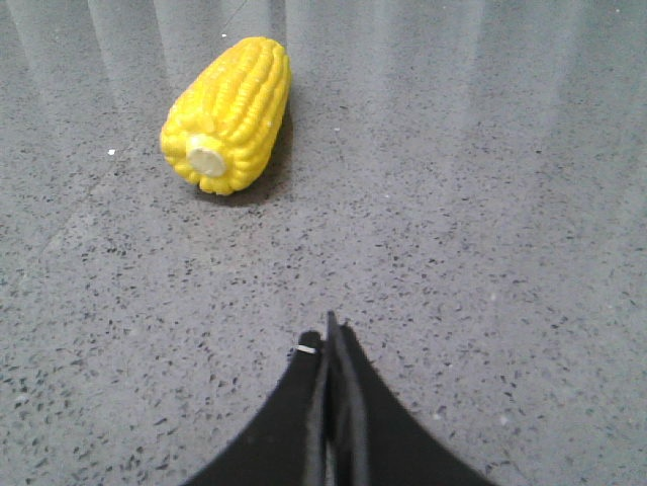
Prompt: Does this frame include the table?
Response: Yes.

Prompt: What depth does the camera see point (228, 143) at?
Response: 22.1 centimeters.

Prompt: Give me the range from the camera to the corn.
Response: 22.5 centimeters.

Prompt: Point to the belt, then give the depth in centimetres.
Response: Not in the image.

